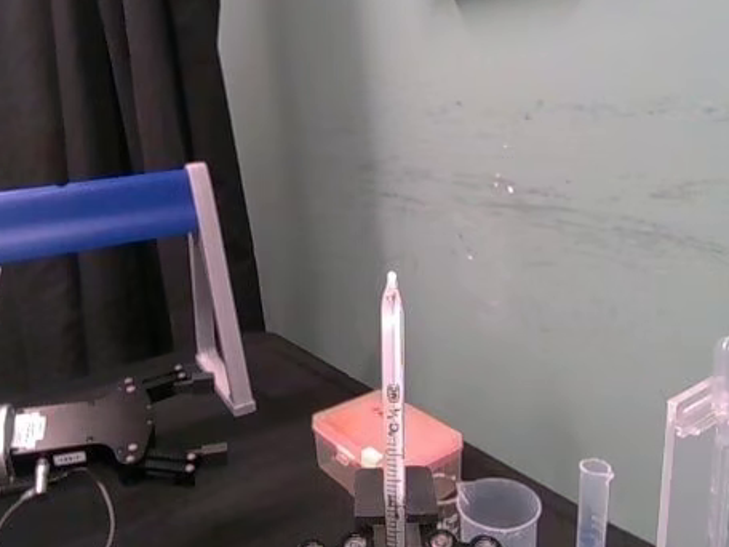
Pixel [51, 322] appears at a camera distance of 1.180 meters.
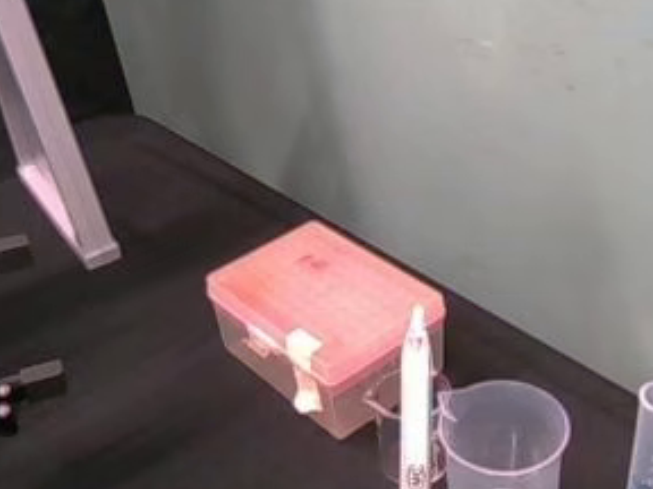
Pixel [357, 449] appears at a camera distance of 0.468 meters.
